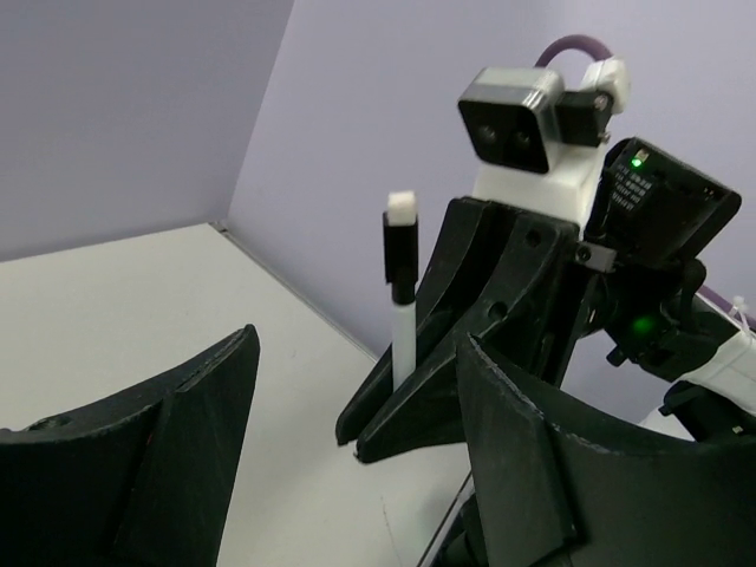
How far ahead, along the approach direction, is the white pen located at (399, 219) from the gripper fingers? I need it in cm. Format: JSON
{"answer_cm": 3.2}
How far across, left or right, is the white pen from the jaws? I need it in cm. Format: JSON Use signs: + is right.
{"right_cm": 1.3}
